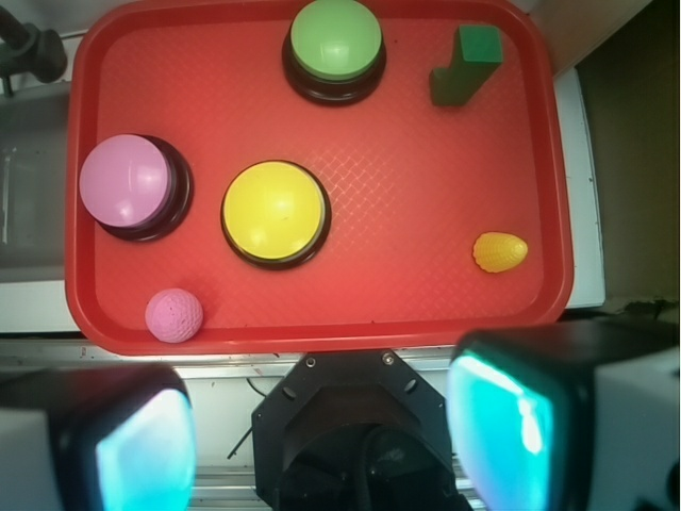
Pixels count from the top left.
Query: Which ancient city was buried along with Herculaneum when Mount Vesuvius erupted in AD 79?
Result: Pompeii was buried in the eruption of Mount Vesuvius in AD 79.
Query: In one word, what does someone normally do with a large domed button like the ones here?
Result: Press
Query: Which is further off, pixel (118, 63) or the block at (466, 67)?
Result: pixel (118, 63)
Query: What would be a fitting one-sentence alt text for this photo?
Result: A red tray holds three colourful push buttons, a green block, a pink ball and a small yellow object beneath a robot gripper.
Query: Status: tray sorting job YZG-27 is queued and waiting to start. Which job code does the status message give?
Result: The job code is YZG-27.
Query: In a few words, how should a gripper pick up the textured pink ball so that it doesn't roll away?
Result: Grip both sides gently
